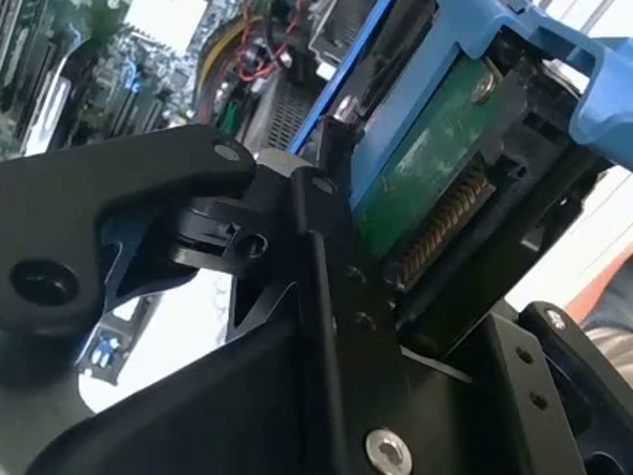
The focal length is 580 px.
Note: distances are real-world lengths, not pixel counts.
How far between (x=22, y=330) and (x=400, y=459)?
0.04 m

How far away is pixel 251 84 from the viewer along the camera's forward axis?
0.40m

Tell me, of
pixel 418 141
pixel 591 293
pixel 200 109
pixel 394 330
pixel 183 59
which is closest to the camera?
pixel 394 330

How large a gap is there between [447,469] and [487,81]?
62 millimetres

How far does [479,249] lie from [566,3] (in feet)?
1.23

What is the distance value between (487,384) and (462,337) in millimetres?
11

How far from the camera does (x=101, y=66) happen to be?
429mm

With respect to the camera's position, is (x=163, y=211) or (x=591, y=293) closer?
(x=163, y=211)

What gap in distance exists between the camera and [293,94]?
15.03 inches

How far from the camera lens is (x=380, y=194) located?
0.12 meters

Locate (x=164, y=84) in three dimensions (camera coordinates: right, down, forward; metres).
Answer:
(-0.113, -0.115, 0.434)

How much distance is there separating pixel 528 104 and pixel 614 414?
0.06 meters

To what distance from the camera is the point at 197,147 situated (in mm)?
106

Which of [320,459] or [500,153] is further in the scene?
[500,153]

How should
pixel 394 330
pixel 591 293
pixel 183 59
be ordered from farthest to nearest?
1. pixel 591 293
2. pixel 183 59
3. pixel 394 330

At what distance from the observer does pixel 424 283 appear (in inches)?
4.05

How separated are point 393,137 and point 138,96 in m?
0.36

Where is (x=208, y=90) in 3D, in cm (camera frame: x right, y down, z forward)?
(-6.8, -9.4, 36.7)

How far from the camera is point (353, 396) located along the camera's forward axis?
0.07 meters

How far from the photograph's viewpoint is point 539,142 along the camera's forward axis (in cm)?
8.6

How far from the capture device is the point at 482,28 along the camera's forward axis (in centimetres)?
9.9

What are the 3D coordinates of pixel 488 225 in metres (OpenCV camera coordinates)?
(0.028, -0.002, 0.094)
